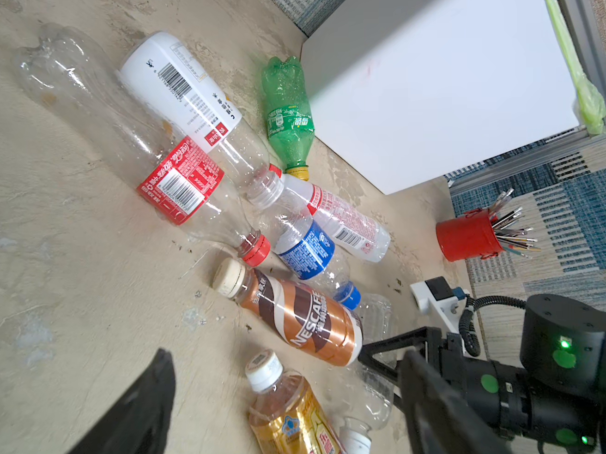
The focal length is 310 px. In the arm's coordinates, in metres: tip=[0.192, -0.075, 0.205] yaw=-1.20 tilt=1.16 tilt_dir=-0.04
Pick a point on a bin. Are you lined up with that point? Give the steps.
Bin: pixel (436, 63)
Spot straight below the gripper: (91, 376)
Error right in the image ≈ 0.235 m
Error up in the image ≈ 0.308 m
Image right, in the arm's axes = (cos(yaw), sin(yaw)) = (cos(-1.20), sin(-1.20)) = (0.362, -0.932)
Image up, in the arm's axes = (-sin(yaw), cos(yaw)) = (0.932, 0.362)
Move = error right × image right + error up × image up = 0.235 × (0.362, -0.932) + 0.308 × (0.932, 0.362) = (0.372, -0.108) m
Target = tip + move = (0.192, -0.075) + (0.372, -0.108) = (0.564, -0.183) m
Distance to move = √(0.372² + (-0.108)²) = 0.387 m
Lined up (within 0.02 m)? 0.387 ≥ 0.02, so no
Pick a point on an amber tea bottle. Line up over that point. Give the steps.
Amber tea bottle: pixel (293, 423)
Spot straight below the gripper: (91, 376)
Error right in the image ≈ 0.142 m
Error up in the image ≈ -0.030 m
Image right, in the arm's axes = (cos(yaw), sin(yaw)) = (cos(-1.20), sin(-1.20)) = (0.362, -0.932)
Image up, in the arm's axes = (-sin(yaw), cos(yaw)) = (0.932, 0.362)
Move = error right × image right + error up × image up = 0.142 × (0.362, -0.932) + (-0.030) × (0.932, 0.362) = (0.023, -0.143) m
Target = tip + move = (0.192, -0.075) + (0.023, -0.143) = (0.215, -0.218) m
Distance to move = √(0.023² + (-0.143)²) = 0.145 m
Lined up before the move (within 0.02 m)? 0.145 ≥ 0.02, so no
